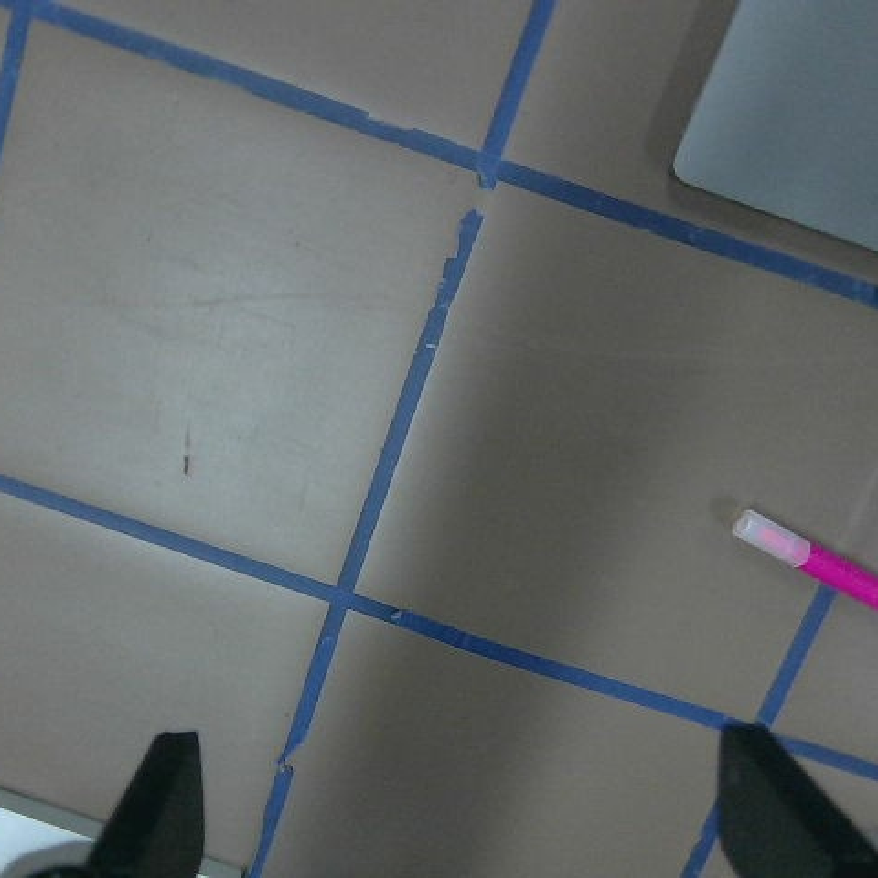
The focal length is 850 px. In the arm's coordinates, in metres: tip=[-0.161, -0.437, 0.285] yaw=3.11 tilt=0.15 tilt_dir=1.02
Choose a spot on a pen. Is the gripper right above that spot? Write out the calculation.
Pen: pixel (847, 578)
Where the gripper would land: (452, 423)
Offset right in the picture ≈ 0.204 m
Offset up in the picture ≈ -0.078 m
Picture right, in the arm's axes = (cos(yaw), sin(yaw)) = (cos(3.11), sin(3.11)) = (-1.000, 0.032)
Picture up, in the arm's axes = (-sin(yaw), cos(yaw)) = (-0.032, -1.000)
Move = offset right × picture right + offset up × picture up = 0.204 × (-1.000, 0.032) + (-0.078) × (-0.032, -1.000) = (-0.202, 0.085) m
Goal = tip + move = (-0.161, -0.437) + (-0.202, 0.085) = (-0.363, -0.352) m
Length of the move = √((-0.202)² + 0.085²) = 0.219 m
Lined up (within 0.02 m)? 0.219 ≥ 0.02, so no
